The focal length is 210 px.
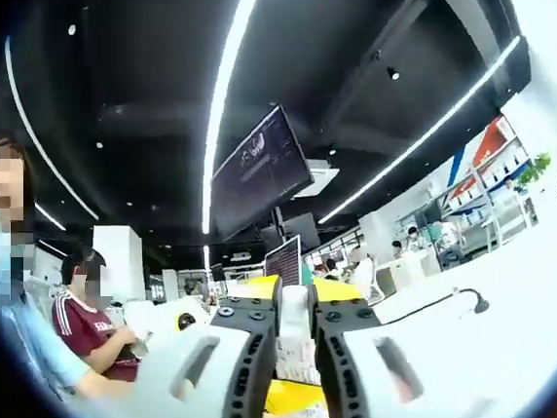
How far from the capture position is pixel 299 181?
2.244ft

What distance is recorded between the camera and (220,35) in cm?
152.9

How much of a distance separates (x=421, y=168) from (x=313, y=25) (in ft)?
14.87

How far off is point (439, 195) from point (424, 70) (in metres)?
3.47

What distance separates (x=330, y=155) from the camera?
3.64 meters

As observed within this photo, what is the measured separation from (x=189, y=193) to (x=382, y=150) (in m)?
4.03

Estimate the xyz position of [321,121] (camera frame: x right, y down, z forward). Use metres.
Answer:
(0.661, -1.347, 2.929)

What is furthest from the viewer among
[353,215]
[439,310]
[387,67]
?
[353,215]

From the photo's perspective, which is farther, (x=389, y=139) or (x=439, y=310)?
(x=389, y=139)

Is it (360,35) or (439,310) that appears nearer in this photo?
(439,310)

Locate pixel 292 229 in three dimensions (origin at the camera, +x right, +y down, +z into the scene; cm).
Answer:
(15.3, 22.3, 224.8)

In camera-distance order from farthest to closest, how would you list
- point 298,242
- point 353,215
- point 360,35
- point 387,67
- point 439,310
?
point 353,215
point 387,67
point 360,35
point 298,242
point 439,310

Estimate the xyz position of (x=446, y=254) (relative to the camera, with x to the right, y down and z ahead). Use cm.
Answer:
(323.3, 99.2, 297.5)

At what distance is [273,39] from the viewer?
1.70 metres

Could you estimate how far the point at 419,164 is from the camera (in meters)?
4.25

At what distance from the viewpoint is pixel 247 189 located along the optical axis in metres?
0.88

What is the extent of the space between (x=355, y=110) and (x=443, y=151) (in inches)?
126.68

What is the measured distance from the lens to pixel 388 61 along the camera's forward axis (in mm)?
1897

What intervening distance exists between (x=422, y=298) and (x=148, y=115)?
10.723 feet

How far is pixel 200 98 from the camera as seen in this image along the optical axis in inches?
87.41

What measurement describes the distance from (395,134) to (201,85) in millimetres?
3439

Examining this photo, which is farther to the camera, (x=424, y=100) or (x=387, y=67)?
(x=424, y=100)

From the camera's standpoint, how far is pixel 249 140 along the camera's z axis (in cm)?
87.3
